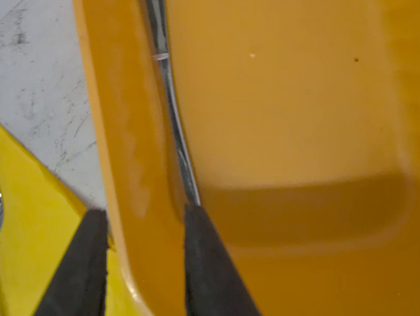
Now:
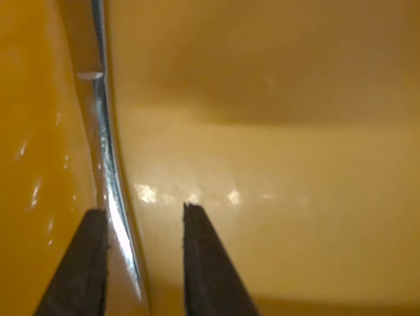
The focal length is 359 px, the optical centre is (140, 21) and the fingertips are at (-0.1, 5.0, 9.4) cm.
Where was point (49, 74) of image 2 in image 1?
[137, 57]
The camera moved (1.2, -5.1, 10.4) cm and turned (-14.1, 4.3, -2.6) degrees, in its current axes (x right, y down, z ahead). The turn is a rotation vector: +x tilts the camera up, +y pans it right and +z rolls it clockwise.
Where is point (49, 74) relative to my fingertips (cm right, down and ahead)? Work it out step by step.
In image 1: (137, 57)
Lens distortion: small
Without the rotation = (137, 57) rotated by (14.1, -4.3, 2.6) degrees = (110, -33)
Disparity in y = -33 − 74 = -107 px
Pixels from centre = -33 − 21 = -54 px
Depth = (focal length × move down − pixels from centre × move ahead) / disparity = (359 × (-5.1) − (-54) × 10.4) / (-107) = (-1830.9 − (-561.6)) / (-107) = -1269.3 / (-107) = 11.9 cm
Right of the camera ≈ -3.0 cm
Down from the camera ≈ 1.6 cm
Offset = (right, down, depth) − fingertips = (-3.0, 1.6, 11.9) − (-0.1, 5.0, 9.4) = (-2.9, -3.4, 2.5) cm
Is that point where the fingertips would close? no
